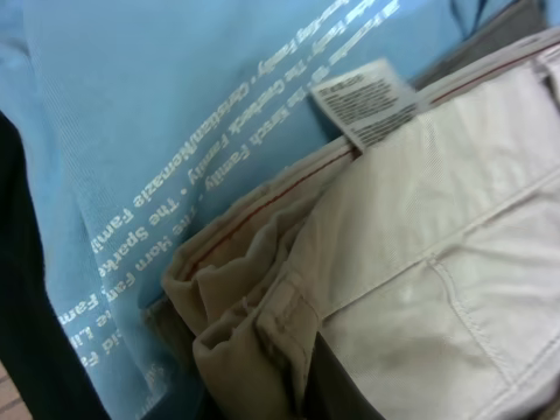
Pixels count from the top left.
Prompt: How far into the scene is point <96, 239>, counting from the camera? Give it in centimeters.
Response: About 12.4 cm.

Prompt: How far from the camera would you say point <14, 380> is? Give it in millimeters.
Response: About 139 mm.

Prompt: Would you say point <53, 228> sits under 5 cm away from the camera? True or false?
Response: False.

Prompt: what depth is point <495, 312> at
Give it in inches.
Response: About 6.7 in.

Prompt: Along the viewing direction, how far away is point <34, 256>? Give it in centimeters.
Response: About 13.2 cm.

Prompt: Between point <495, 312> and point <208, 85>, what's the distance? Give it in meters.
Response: About 0.155 m.

